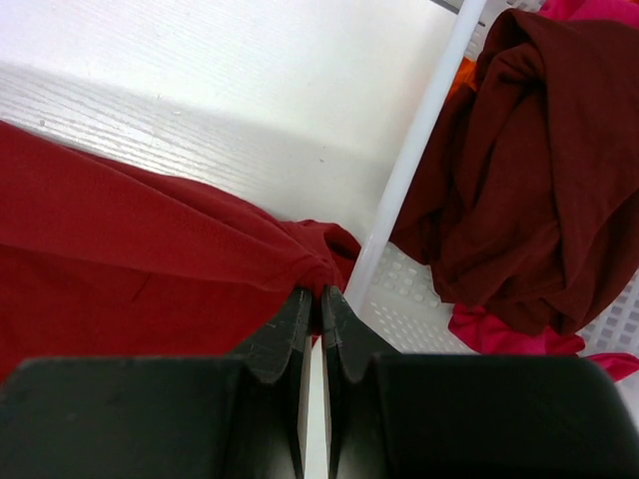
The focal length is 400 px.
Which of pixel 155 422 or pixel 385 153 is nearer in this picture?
pixel 155 422

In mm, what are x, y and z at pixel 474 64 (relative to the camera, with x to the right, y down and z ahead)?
(119, -130, 291)

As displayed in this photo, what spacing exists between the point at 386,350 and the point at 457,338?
0.930 feet

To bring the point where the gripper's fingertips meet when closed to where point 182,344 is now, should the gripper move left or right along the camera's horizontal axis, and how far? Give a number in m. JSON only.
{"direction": "left", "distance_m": 0.102}

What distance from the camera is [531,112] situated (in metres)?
0.243

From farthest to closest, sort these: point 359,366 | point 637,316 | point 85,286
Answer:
point 637,316
point 85,286
point 359,366

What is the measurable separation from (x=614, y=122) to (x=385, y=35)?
0.617 feet

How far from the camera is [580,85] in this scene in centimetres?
22.8

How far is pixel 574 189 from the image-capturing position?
0.778ft

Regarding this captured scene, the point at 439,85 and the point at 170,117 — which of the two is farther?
the point at 170,117

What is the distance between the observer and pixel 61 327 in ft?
0.944

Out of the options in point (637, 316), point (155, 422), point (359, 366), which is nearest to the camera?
point (155, 422)

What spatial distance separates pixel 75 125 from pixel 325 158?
0.633 feet

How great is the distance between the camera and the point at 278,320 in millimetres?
103

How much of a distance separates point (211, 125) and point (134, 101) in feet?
0.194

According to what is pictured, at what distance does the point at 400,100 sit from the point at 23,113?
293 mm

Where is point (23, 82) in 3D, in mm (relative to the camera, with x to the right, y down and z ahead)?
(-212, -113, 281)

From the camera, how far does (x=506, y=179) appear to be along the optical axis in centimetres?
24.5

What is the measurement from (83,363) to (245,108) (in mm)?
305

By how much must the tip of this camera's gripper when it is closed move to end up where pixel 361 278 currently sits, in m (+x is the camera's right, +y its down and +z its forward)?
(0.028, 0.004, 0.088)

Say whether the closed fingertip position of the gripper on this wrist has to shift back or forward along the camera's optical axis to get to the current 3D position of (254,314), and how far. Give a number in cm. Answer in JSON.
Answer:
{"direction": "forward", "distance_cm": 15.7}

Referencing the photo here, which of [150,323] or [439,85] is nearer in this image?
[439,85]

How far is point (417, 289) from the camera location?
0.354 m

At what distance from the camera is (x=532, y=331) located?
30.0cm

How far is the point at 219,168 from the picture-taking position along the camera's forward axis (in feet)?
1.030

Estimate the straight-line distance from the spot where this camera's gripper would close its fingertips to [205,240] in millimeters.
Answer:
55

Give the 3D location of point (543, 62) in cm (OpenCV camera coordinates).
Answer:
(13.5, -10.4, 23.1)
